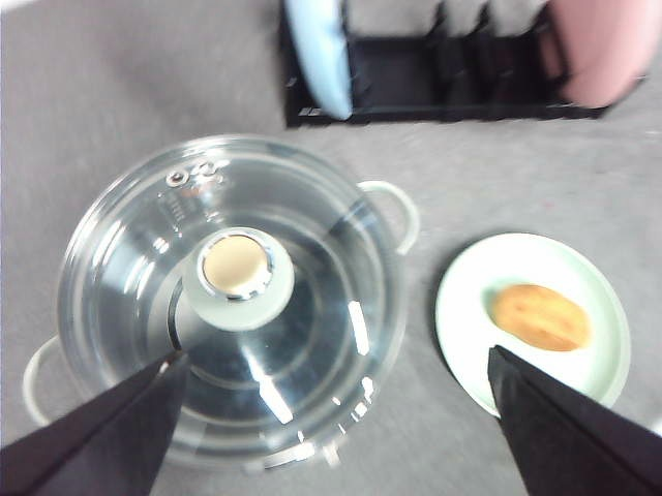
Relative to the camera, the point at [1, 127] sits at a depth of 506 mm.
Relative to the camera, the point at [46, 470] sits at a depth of 75 mm.
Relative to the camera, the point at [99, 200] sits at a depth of 346 mm.
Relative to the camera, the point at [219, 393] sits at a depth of 400 mm.
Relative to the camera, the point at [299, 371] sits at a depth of 421 mm.
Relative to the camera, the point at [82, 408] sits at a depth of 95 mm.
